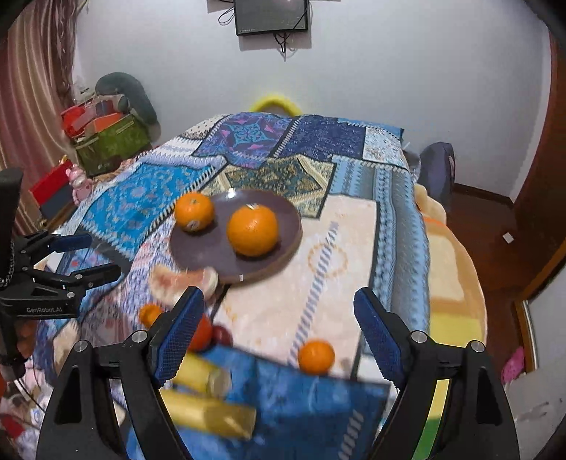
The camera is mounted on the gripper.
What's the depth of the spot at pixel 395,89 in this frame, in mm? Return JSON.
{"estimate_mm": 1002}
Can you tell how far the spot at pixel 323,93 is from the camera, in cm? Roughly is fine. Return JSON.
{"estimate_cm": 112}
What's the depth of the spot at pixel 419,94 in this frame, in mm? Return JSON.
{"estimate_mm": 974}
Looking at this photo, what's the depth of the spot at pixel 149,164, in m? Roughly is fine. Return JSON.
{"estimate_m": 0.50}
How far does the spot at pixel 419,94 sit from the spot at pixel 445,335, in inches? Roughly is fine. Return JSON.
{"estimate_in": 53}
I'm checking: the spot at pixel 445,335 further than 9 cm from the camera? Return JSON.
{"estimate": true}
